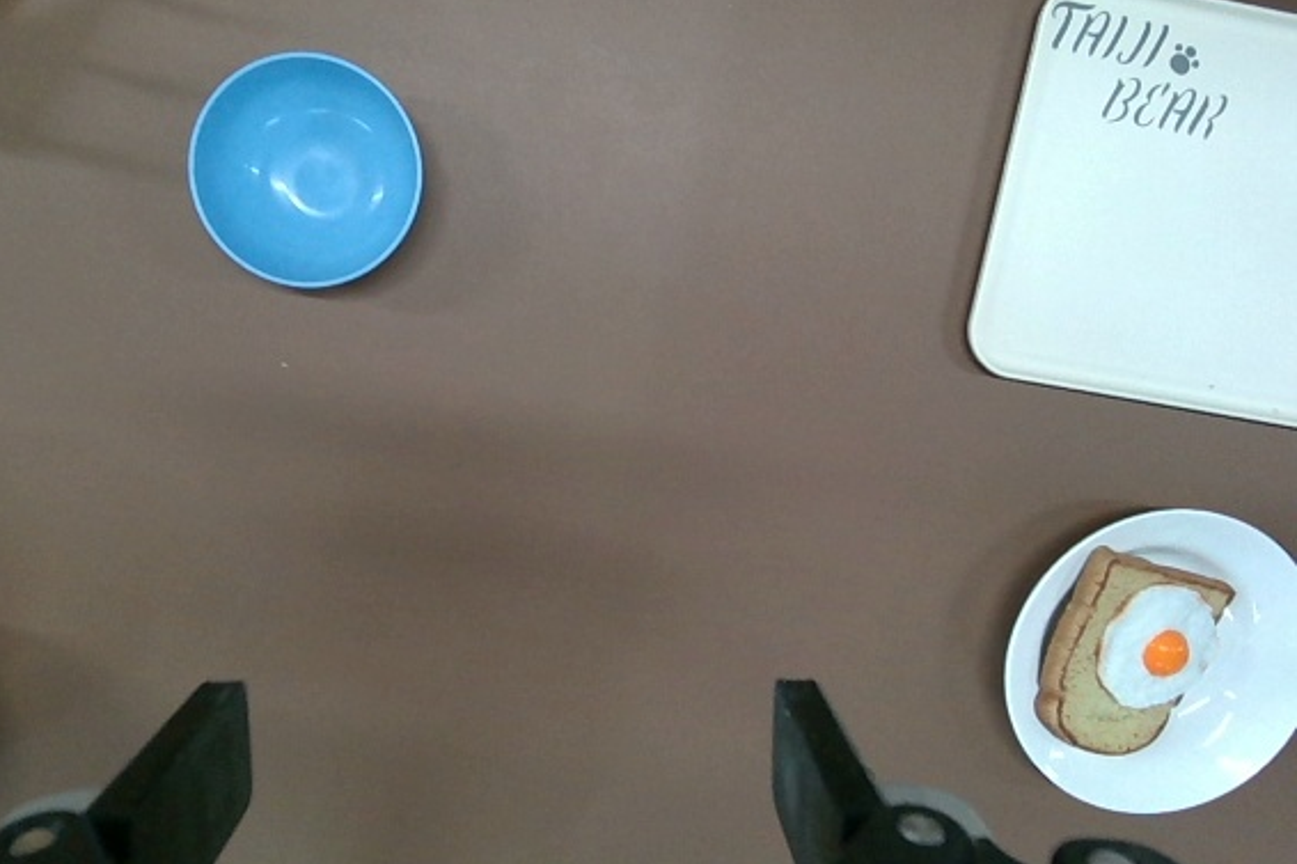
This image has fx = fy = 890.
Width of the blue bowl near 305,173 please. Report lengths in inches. Just about 5.3 in.
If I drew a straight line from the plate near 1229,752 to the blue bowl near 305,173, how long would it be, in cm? Around 73.9 cm.
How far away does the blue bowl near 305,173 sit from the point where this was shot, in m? The camera is 0.548 m from the blue bowl near 305,173.
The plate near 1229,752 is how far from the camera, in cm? Depth: 61.6 cm.
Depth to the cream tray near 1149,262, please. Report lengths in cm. Roughly 59.2 cm.
